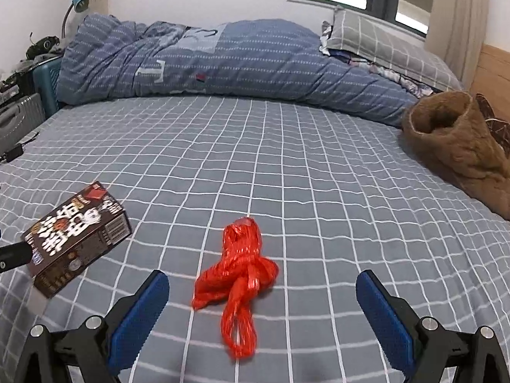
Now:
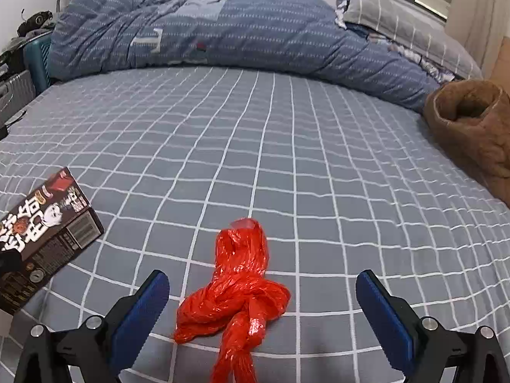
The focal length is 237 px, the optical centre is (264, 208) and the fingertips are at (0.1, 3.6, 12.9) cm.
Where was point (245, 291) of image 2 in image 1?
[245, 262]
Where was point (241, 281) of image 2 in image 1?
[242, 256]
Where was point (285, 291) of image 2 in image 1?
[274, 264]
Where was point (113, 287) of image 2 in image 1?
[141, 273]
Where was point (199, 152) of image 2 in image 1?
[205, 171]
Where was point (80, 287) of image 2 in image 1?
[113, 274]
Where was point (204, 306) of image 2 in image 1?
[216, 274]
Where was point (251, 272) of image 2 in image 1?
[249, 252]
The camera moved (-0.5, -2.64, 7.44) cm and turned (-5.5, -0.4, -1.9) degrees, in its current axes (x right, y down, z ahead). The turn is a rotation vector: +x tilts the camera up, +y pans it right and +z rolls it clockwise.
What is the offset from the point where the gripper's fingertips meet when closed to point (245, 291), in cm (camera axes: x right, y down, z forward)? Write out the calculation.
In image 1: (245, 262)
Lens distortion: small
Without the rotation = (245, 262) rotated by (5.5, 0.4, 1.9) degrees = (246, 238)
Shift in y = 238 - 291 = -53 px
Pixels from centre = 238 - 208 = 30 px
Depth = (focal length × move down - pixels from centre × move ahead) / shift = (237 × (-2.64) - 30 × 7.44) / (-53) = (-625.68 - 223.2) / (-53) = -848.88 / (-53) = 16.0 cm
Right of the camera ≈ -1.3 cm
Down from the camera ≈ 5.8 cm
Offset = (right, down, depth) - fingertips = (-1.3, 5.8, 16.0) - (0.1, 3.6, 12.9) = (-1.4, 2.2, 3.1) cm
Would closing now pinch that exact spot? no
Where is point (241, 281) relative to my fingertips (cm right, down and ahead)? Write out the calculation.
In image 1: (242, 256)
Lens distortion: small
Without the rotation = (242, 256) rotated by (5.5, 0.4, 1.9) degrees = (243, 232)
Shift in y = 232 - 281 = -49 px
Pixels from centre = 232 - 208 = 24 px
Depth = (focal length × move down - pixels from centre × move ahead) / shift = (237 × (-2.64) - 24 × 7.44) / (-49) = (-625.68 - 178.56) / (-49) = -804.24 / (-49) = 16.4 cm
Right of the camera ≈ -1.7 cm
Down from the camera ≈ 5.2 cm
Offset = (right, down, depth) - fingertips = (-1.7, 5.2, 16.4) - (0.1, 3.6, 12.9) = (-1.8, 1.6, 3.5) cm
Would closing now pinch that exact spot? no
